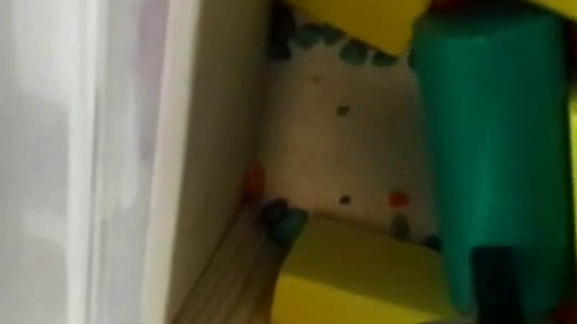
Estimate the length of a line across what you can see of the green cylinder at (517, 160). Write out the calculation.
Actual size ≈ 2.7 cm
Opposite edges: (430, 168), (568, 156)
Size in pixels = √((568 − 430)² + (168 − 156)²) = 139 px
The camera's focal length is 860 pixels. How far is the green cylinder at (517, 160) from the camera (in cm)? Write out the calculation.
Distance = focal length × actual size / size in pixels = 860 × 2.7 / 139 = 16.7 cm
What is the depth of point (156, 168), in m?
0.130
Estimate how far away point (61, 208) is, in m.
0.213
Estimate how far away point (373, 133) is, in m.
0.193
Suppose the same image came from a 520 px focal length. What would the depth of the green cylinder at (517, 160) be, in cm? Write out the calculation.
Distance = focal length × actual size / size in pixels = 520 × 2.7 / 139 = 10.1 cm
